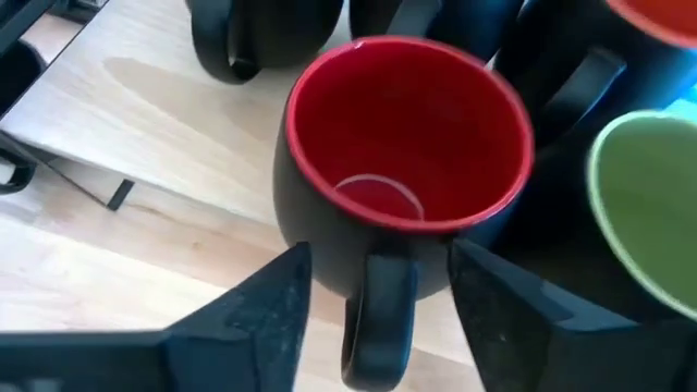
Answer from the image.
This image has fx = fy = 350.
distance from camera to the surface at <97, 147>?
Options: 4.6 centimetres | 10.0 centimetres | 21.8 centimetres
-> 21.8 centimetres
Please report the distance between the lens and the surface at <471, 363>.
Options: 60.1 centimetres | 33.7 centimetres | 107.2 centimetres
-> 33.7 centimetres
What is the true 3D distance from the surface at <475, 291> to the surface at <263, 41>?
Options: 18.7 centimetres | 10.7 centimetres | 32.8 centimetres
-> 18.7 centimetres
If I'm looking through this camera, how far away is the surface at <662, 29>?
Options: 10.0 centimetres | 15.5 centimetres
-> 15.5 centimetres
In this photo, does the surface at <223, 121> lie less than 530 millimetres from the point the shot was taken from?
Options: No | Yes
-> Yes
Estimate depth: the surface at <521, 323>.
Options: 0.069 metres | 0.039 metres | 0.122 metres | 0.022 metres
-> 0.069 metres
